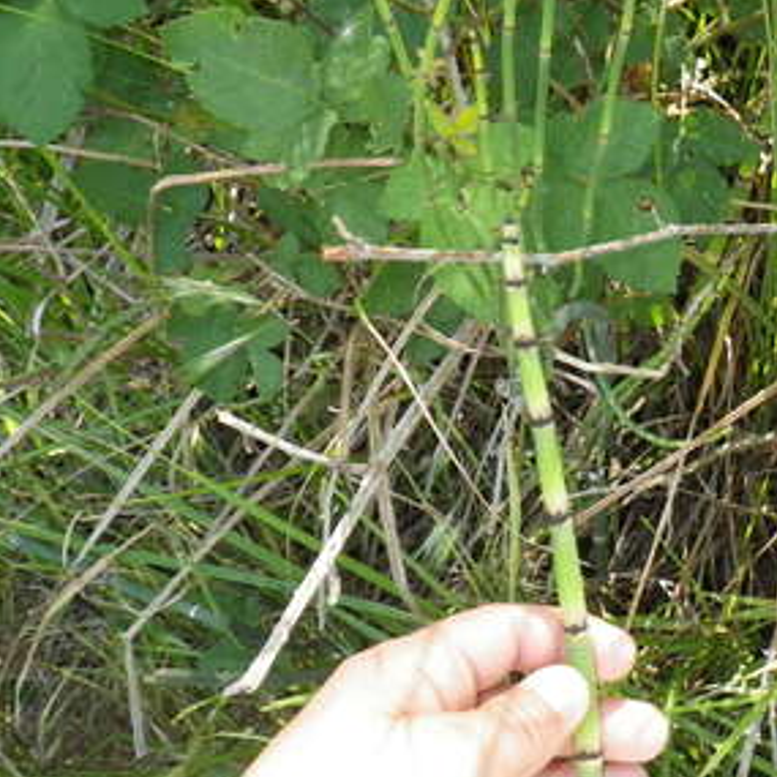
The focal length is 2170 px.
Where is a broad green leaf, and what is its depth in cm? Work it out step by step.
Location: (246, 69)
Edge pixels: (167, 25), (317, 107)
Span in the image = √((317 - 167)² + (107 - 25)²) = 171 px
Actual span ≈ 6.7 cm
Depth = focal length × actual span / span in the image = 2170 × 6.7 / 171 = 85.0 cm
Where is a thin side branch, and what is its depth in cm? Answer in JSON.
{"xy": [622, 241], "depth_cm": 83.3}
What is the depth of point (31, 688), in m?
1.103
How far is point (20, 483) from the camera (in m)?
1.067
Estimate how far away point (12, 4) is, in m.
0.876
